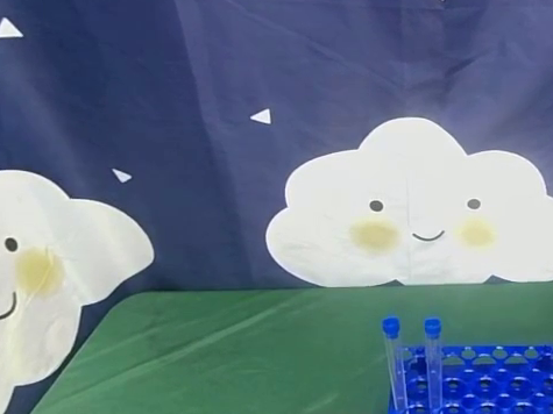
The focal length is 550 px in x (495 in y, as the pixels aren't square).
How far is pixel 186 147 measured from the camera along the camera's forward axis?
2.463 feet

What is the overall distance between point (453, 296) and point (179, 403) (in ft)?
1.218

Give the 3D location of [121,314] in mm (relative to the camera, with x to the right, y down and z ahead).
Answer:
(-203, 167, 862)

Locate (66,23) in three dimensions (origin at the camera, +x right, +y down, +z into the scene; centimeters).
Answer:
(-20.9, -21.6, 70.3)

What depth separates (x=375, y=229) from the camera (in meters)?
0.756

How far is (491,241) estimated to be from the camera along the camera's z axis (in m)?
0.719

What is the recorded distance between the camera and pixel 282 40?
0.648 metres

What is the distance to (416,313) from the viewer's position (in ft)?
2.410

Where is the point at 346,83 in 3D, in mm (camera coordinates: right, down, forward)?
(80, -161, 658)

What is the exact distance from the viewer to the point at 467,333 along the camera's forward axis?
25.84 inches

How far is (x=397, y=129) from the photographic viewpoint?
2.221ft

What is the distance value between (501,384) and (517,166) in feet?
1.001

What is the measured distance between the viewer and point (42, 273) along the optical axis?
2.636 ft

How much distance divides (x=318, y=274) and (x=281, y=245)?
0.073 meters

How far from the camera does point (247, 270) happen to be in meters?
0.844

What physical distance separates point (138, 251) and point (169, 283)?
2.58 inches

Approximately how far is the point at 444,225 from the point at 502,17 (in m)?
0.304
